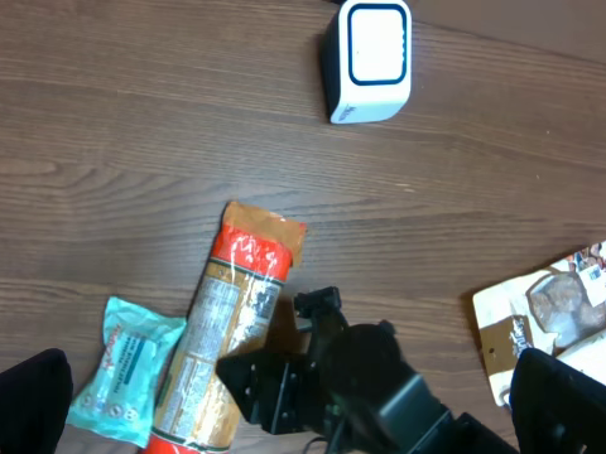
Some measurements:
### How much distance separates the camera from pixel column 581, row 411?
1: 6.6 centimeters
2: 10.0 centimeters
1

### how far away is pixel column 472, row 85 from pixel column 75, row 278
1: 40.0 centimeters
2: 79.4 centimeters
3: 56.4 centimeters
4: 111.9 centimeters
3

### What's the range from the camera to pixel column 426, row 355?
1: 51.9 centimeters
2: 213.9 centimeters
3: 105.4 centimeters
1

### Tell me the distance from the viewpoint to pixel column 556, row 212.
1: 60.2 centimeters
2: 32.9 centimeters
1

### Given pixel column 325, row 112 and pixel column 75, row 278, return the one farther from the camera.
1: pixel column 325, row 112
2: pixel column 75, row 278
1

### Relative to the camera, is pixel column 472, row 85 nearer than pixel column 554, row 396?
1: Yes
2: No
2

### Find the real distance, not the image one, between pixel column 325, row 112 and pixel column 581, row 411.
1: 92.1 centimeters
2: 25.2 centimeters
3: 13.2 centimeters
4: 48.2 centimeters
4

